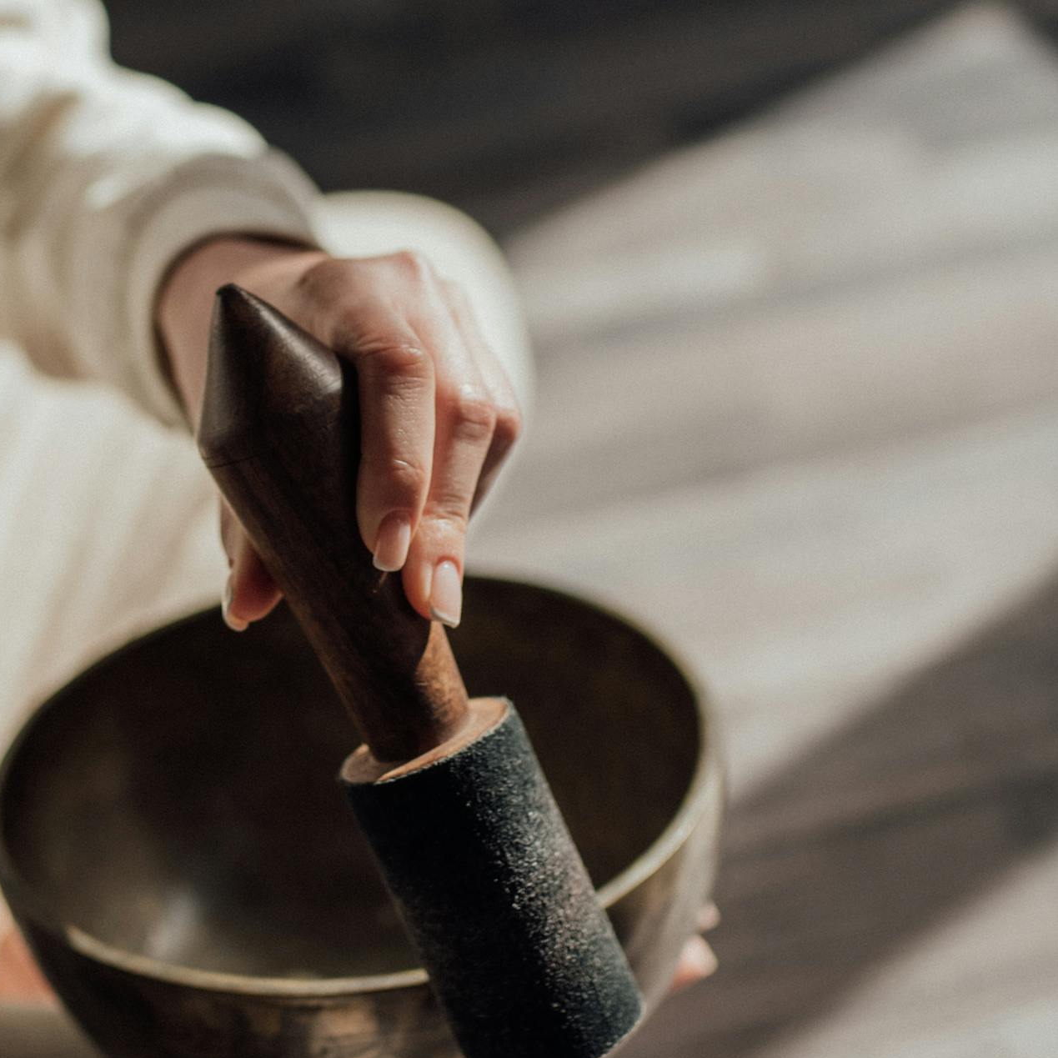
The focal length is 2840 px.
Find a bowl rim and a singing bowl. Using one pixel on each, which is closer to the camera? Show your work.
Bowl rim: at (372, 980), depth: about 61.7 cm
Singing bowl: at (284, 883), depth: about 81.1 cm
Depths: 61.7 < 81.1
Answer: bowl rim
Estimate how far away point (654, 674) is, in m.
0.719
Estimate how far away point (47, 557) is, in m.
0.929
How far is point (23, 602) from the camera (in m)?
0.928
